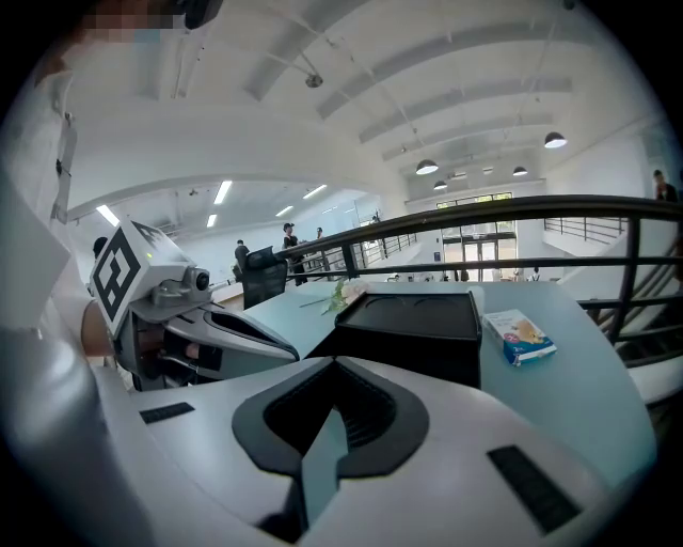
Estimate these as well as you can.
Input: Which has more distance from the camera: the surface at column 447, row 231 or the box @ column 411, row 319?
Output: the surface at column 447, row 231
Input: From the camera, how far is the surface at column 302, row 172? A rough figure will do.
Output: 2.56 metres
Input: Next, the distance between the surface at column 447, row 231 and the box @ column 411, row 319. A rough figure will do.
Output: 6.80 metres
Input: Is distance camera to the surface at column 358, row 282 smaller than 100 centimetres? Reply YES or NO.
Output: YES
